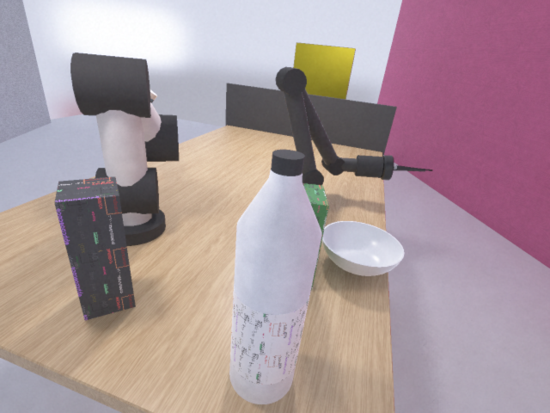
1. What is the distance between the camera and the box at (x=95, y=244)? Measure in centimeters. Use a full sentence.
The estimated depth of the box at (x=95, y=244) from the camera is 41.4 cm.
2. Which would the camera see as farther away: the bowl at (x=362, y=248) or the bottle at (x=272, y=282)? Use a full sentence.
Of the bowl at (x=362, y=248) and the bottle at (x=272, y=282), the more distant from the viewpoint is the bowl.
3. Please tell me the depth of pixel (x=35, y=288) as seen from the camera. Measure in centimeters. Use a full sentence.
Relative to the camera, pixel (x=35, y=288) sits at a depth of 50.5 cm.
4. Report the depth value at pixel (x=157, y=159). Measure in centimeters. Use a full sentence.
Seen from the camera, pixel (x=157, y=159) lies at a depth of 65.5 cm.
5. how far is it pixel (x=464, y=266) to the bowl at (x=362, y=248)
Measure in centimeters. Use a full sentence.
The distance from pixel (x=464, y=266) to the bowl at (x=362, y=248) is 188.9 cm.
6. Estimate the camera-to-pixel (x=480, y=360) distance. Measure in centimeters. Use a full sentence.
The camera is separated from pixel (x=480, y=360) by 144.5 cm.
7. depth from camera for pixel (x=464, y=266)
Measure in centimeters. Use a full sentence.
Pixel (x=464, y=266) is at a depth of 215.3 cm.
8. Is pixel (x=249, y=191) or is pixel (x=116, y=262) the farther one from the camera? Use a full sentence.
Comparing how far pixel (x=249, y=191) and pixel (x=116, y=262) are from the camera, the farther is pixel (x=249, y=191).
